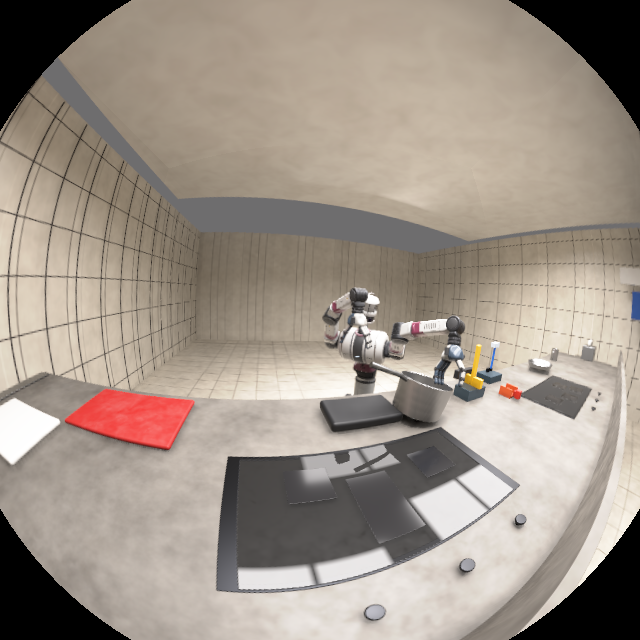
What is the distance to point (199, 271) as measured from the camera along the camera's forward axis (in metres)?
5.522

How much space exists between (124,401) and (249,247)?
18.890ft

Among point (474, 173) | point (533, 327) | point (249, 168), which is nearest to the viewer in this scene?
point (474, 173)

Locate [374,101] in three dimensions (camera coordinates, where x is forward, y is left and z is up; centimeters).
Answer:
(116.6, -44.5, 178.4)

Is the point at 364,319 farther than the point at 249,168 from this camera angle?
No

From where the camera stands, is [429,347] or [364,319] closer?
[364,319]

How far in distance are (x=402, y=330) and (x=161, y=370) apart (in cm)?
392.2

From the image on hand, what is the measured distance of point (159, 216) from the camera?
2.865m

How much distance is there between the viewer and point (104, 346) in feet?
5.736

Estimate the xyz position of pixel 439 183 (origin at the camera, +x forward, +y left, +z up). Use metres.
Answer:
(2.352, -1.628, 1.860)

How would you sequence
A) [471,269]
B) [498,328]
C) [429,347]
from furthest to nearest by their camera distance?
1. [429,347]
2. [471,269]
3. [498,328]

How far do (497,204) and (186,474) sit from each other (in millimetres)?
4308

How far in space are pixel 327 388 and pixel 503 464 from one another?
114.70 inches

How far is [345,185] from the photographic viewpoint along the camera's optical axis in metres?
2.887

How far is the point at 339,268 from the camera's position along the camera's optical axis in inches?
254.51

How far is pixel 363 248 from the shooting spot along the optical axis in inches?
258.39

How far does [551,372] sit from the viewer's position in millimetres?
1160

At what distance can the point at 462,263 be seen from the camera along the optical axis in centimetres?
512.6

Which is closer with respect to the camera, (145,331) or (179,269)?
(145,331)

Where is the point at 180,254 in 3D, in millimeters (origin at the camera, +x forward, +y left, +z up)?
(4140, 3082, 1447)

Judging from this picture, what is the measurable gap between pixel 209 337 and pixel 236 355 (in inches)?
71.76

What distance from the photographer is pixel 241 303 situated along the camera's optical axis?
592.9cm

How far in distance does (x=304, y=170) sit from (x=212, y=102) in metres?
1.580
